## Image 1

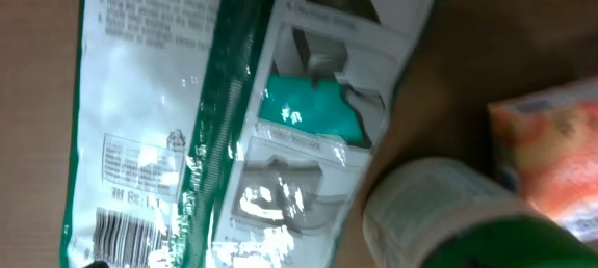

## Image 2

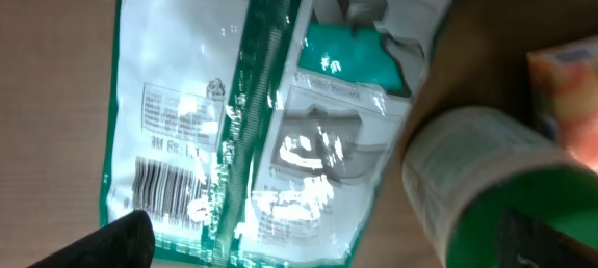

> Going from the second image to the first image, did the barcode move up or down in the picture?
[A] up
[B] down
B
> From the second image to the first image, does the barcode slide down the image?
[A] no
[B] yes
B
